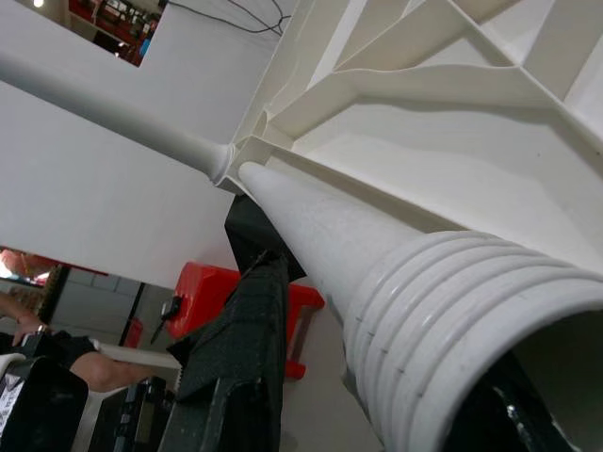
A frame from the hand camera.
Taking depth into account, pixel (432,268) and pixel (329,248) are four centimetres apart.
The z-distance from the camera to pixel (329,248) is ten centimetres.
Seen from the camera, of pixel (390,288) and pixel (18,417) the further one is pixel (18,417).
Pixel (549,13) lies at roughly fourteen centimetres from the camera.
The Euclidean distance from pixel (408,292) to pixel (18,417) measures nineteen centimetres.
The picture puts pixel (408,292) at a depth of six centimetres.
Pixel (432,268) has a depth from the camera of seven centimetres.
